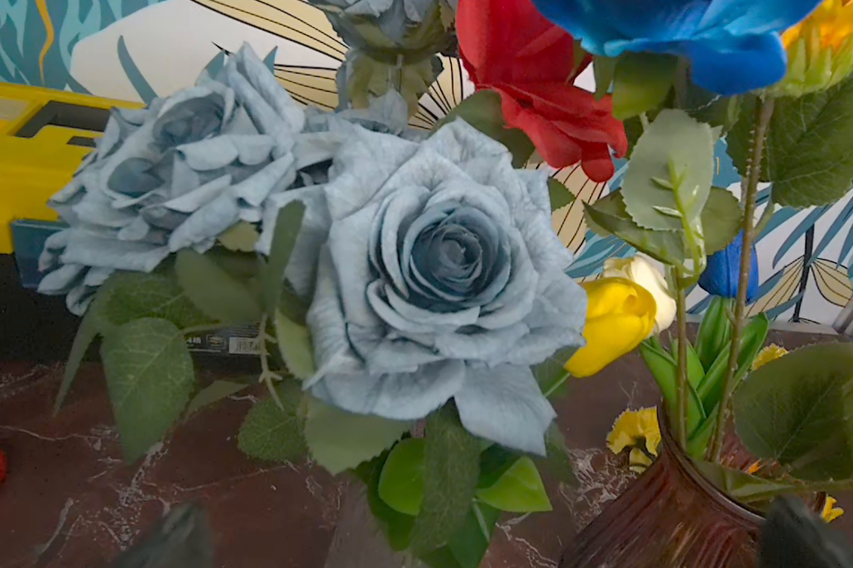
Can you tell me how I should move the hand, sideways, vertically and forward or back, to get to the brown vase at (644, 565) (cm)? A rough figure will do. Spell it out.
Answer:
ten centimetres right; twenty-six centimetres down; fifteen centimetres forward
